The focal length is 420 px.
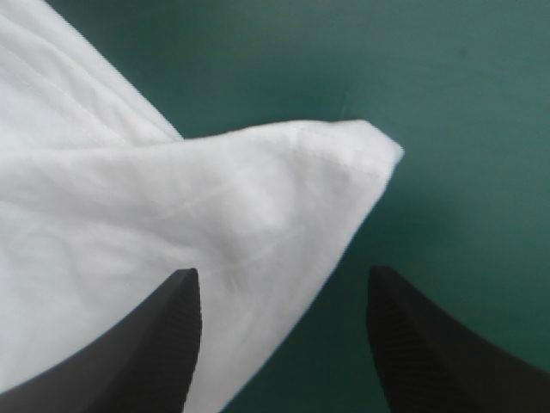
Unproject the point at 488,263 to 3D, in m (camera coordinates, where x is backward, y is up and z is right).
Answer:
(-0.141, -0.025, 0.070)

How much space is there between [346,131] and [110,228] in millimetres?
84

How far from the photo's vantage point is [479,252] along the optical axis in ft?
0.461

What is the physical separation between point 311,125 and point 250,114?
21mm

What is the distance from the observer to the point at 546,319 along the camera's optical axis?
5.63 inches

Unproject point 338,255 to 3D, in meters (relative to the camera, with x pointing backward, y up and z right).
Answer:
(-0.134, -0.022, 0.020)

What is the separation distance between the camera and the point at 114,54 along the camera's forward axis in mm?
138

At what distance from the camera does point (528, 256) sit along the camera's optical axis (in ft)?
0.457

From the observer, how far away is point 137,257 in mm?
145

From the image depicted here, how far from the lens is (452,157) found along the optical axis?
13.5 cm

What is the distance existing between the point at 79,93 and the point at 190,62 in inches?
1.44

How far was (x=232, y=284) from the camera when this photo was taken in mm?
141

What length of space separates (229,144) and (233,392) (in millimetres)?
88

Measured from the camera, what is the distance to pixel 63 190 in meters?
0.142

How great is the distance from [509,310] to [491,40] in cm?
8.7

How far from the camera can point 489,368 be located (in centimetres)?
7.1

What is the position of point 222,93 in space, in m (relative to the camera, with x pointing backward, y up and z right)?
(-0.137, 0.030, -0.017)

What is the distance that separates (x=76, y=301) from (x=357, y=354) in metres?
0.101
